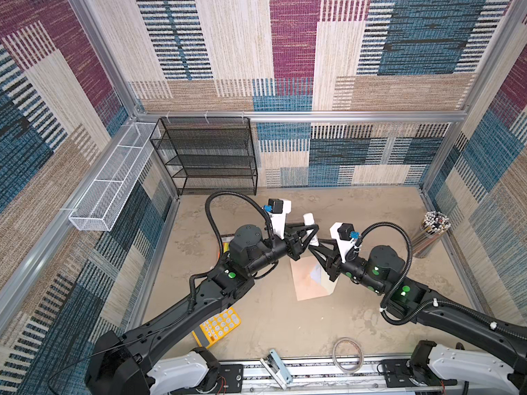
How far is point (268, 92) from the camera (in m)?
0.91
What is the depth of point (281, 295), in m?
0.91
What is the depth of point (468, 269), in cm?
99.0
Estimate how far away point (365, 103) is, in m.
0.95
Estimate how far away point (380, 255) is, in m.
0.55
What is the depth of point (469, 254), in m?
0.98
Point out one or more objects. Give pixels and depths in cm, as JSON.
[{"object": "black wire shelf rack", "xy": [203, 154], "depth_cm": 111.7}, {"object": "cup of pencils", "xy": [434, 224], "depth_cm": 86.2}]
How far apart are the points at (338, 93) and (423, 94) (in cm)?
30.0
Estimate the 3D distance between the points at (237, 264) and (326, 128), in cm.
69.1
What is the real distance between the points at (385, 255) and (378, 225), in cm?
6.6
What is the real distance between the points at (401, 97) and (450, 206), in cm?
49.4
